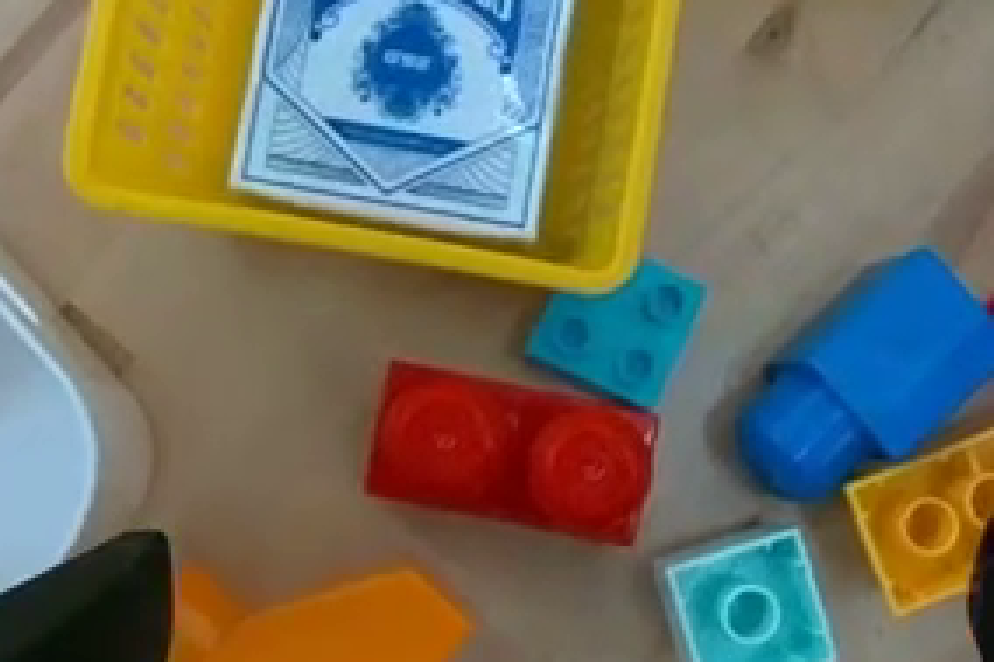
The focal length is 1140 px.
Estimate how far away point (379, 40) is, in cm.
23.9
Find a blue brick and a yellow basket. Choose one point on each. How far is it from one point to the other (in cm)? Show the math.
Blue brick: at (614, 334), depth ≈ 25.7 cm
Yellow basket: at (169, 176), depth ≈ 23.8 cm
Offset in the image plane ≈ 10.1 cm
Depth offset = 25.7 - 23.8 = 1.9 cm
Total distance = sqrt(offset in the image plane^2 + depth offset^2) = sqrt(10.1^2 + 1.9^2) = 10.3 cm
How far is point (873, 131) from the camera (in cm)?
28.4
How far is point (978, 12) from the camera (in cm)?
28.7
